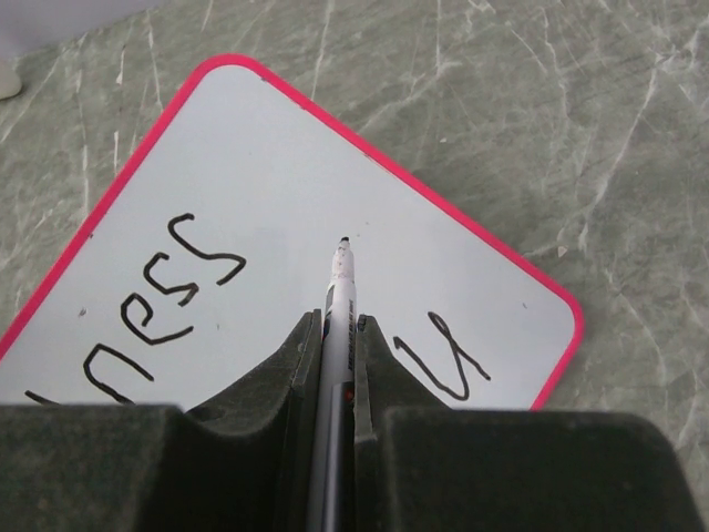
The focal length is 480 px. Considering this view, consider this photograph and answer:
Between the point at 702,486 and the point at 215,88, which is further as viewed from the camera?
the point at 702,486

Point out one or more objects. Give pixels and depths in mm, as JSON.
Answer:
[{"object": "marker", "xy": [341, 283], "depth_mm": 158}]

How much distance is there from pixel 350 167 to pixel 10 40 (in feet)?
1.847

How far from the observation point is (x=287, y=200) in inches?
10.59

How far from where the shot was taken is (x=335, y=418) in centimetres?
9.8

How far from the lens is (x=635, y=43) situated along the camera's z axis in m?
0.385

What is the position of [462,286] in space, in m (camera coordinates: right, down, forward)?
(0.065, 0.012, 0.289)

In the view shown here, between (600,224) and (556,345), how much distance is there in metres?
0.108

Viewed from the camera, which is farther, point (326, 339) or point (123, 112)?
point (123, 112)

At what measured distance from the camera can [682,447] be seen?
298 millimetres

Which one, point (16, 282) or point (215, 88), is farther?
point (16, 282)

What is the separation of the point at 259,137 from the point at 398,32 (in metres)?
0.259

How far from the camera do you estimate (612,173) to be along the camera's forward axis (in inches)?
14.16

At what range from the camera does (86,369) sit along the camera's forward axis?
0.250 meters

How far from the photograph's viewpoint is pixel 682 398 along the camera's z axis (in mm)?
305

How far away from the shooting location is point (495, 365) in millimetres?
296

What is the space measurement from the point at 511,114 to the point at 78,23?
0.523 metres

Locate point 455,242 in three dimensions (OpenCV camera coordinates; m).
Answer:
(0.061, -0.014, 0.287)
